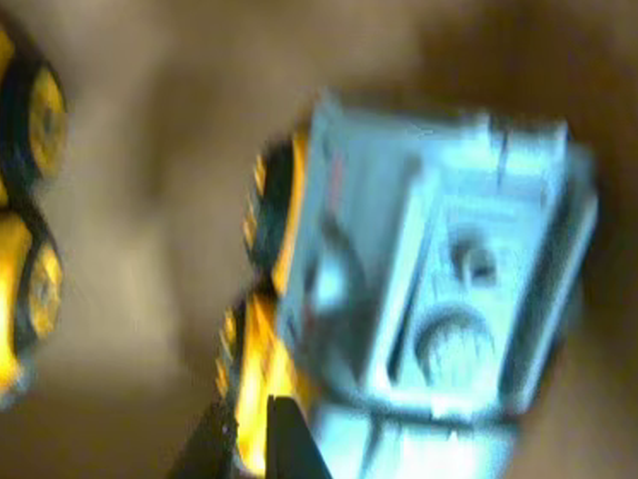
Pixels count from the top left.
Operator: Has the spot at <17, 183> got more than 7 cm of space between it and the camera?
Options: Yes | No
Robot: Yes
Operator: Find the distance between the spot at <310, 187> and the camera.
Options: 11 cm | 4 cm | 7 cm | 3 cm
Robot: 11 cm
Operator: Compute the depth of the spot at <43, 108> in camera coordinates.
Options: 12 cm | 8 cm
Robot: 12 cm
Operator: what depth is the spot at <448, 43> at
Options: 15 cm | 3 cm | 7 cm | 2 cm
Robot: 15 cm
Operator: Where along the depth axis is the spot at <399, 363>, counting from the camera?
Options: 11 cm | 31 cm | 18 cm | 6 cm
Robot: 11 cm
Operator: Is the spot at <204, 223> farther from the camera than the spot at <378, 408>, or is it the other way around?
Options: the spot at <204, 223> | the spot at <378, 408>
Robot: the spot at <204, 223>
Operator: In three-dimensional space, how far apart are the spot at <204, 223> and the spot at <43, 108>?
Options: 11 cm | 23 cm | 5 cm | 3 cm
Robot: 5 cm
